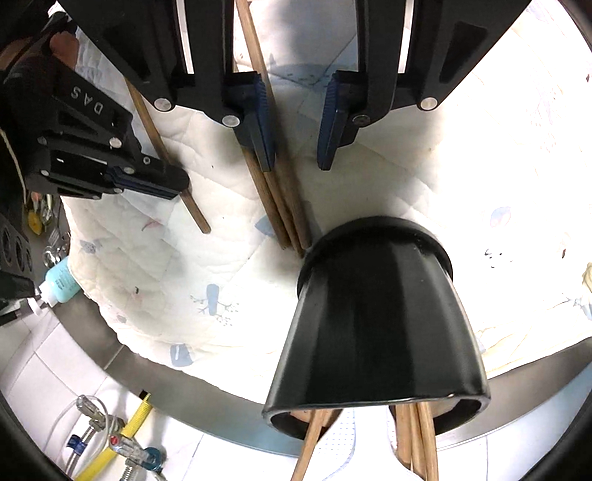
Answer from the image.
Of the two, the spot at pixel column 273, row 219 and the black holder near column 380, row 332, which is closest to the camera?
the black holder near column 380, row 332
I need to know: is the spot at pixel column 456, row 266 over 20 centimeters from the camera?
no
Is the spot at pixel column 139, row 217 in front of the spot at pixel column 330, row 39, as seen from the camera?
no
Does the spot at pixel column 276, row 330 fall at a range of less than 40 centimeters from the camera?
yes
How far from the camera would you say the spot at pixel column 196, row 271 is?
19 centimeters
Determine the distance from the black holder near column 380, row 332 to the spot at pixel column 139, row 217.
22 centimeters
